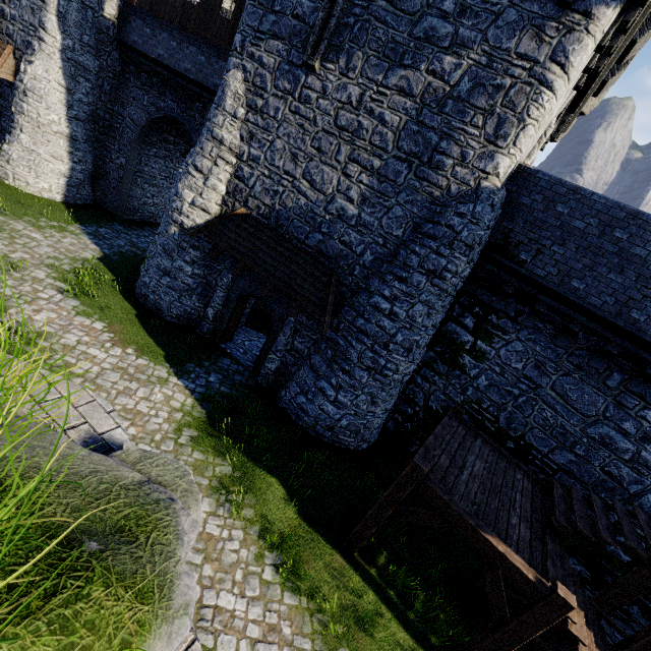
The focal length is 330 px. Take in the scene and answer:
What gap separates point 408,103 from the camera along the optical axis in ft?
29.4

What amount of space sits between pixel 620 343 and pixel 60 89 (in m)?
24.5

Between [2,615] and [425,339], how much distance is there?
9710 millimetres

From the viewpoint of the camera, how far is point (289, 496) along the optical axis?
334 inches

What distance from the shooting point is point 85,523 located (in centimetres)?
165

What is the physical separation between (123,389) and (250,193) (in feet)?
24.7

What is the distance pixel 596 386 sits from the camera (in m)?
9.27

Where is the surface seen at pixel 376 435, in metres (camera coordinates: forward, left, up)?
(11.80, -1.86, -4.00)

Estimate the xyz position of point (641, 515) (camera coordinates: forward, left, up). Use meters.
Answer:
(7.46, -7.24, -4.35)

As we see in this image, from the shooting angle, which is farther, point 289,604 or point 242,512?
point 242,512

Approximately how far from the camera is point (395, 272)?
959cm

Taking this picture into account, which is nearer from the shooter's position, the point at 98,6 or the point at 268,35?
the point at 268,35

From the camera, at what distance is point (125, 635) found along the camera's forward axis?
1294 mm

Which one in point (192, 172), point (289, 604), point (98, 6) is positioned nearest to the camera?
point (289, 604)

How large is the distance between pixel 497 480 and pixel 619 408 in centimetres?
435

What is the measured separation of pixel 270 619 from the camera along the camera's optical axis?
6223 millimetres

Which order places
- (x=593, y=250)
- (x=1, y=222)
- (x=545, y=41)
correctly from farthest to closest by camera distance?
(x=1, y=222)
(x=593, y=250)
(x=545, y=41)

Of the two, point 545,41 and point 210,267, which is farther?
point 210,267

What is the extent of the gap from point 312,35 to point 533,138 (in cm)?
696

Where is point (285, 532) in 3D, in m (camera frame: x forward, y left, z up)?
(7.79, 0.96, -4.95)

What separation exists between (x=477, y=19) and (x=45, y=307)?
14.8m

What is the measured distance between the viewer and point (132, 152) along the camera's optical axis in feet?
58.0

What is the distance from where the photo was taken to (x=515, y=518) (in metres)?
7.03
